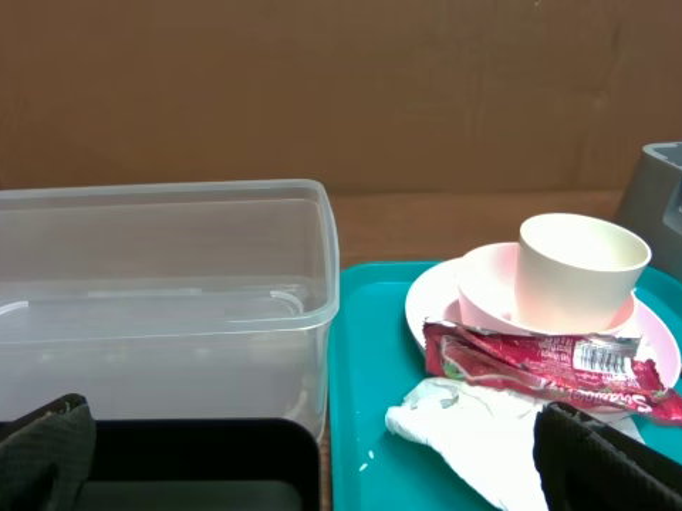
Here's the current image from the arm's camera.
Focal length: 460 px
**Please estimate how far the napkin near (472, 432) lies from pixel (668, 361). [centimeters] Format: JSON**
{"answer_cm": 16.3}

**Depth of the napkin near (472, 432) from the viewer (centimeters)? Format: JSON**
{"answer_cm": 25.2}

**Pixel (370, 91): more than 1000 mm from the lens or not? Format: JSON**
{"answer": false}

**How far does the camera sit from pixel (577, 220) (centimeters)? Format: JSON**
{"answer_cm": 32.9}

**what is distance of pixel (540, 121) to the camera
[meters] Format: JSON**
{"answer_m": 0.571}

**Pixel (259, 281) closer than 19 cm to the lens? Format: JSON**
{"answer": false}

